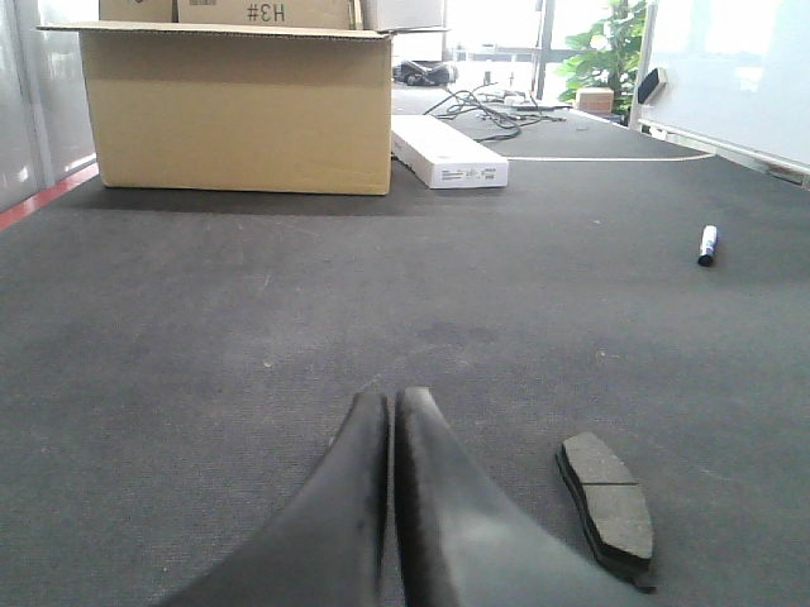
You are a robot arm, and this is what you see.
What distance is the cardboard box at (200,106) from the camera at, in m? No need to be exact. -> 0.95
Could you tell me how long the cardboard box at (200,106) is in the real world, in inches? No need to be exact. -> 18
